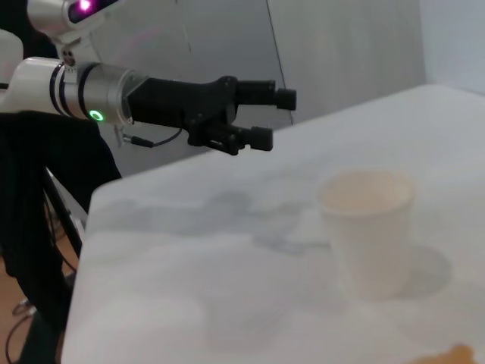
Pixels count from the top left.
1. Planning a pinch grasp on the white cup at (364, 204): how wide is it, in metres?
0.058 metres, roughly.
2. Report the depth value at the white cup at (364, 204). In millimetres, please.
The camera is 379 millimetres from the white cup at (364, 204).
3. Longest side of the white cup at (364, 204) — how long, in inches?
Roughly 4.1 inches at its longest.
